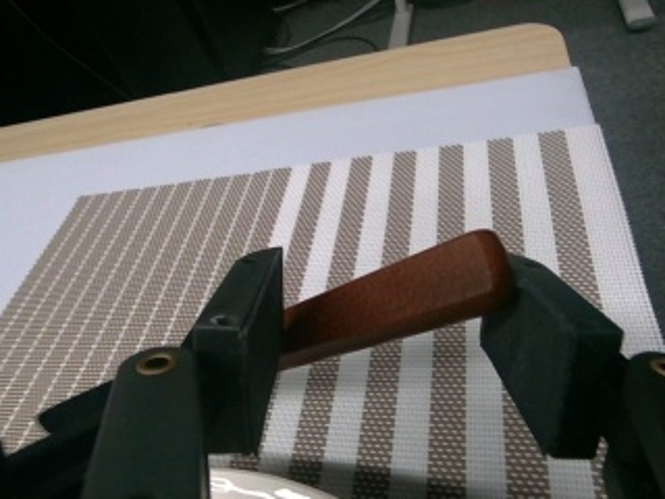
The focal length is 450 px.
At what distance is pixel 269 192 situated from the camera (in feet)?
0.794

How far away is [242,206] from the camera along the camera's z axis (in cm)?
24.1

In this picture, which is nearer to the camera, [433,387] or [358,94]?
[433,387]

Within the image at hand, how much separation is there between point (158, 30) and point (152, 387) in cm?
154.9

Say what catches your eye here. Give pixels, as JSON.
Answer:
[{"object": "brown handle", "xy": [400, 298]}]

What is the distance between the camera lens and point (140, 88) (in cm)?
149.6

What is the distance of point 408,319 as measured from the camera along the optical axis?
0.088 metres

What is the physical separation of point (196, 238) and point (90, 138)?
0.717 feet

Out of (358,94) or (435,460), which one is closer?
(435,460)

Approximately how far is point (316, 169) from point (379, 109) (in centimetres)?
5.5

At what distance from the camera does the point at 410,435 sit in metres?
0.146

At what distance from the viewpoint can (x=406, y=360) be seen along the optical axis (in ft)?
0.532

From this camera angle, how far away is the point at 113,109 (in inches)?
16.19

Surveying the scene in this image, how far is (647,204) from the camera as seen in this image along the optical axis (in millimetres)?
991

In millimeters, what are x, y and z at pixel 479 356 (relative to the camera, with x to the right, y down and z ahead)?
(51, 37, 155)

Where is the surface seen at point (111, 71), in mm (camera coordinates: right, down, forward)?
(-705, -567, 1443)

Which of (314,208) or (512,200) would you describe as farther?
(314,208)

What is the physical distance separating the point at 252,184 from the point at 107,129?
0.209m
